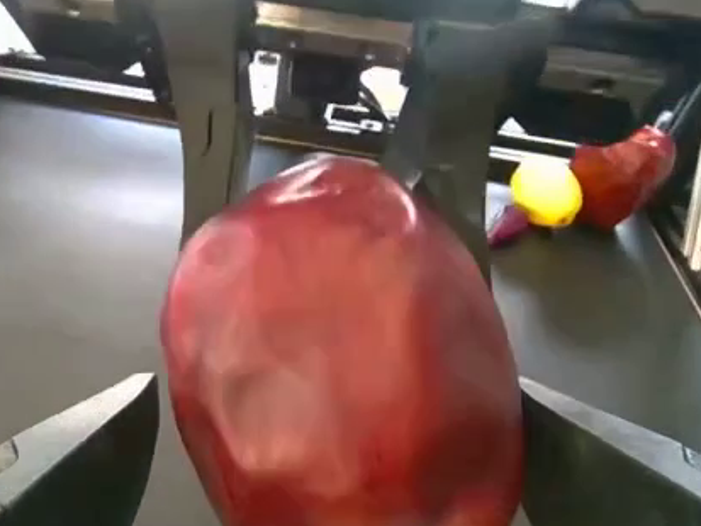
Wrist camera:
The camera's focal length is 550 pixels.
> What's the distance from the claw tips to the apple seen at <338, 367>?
about 0.029 m
